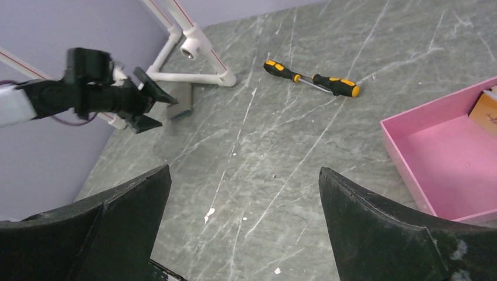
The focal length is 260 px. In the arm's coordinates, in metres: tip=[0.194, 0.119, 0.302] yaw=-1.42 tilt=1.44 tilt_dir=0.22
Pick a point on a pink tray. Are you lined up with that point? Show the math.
Pink tray: pixel (441, 148)
Going straight down, the gripper lands at: (345, 245)
Gap right in the image ≈ 0.160 m
Gap up in the image ≈ 0.118 m
Image right, in the arm's axes = (cos(yaw), sin(yaw)) = (cos(-1.42), sin(-1.42)) = (0.150, -0.989)
Image up, in the arm's axes = (-sin(yaw), cos(yaw)) = (0.989, 0.150)
Move = gap right × image right + gap up × image up = 0.160 × (0.150, -0.989) + 0.118 × (0.989, 0.150) = (0.141, -0.141) m
Goal = tip + move = (0.194, 0.119) + (0.141, -0.141) = (0.335, -0.022) m
Length of the move = √(0.141² + (-0.141)²) = 0.199 m
Lined up (within 0.02 m)? 0.199 ≥ 0.02, so no
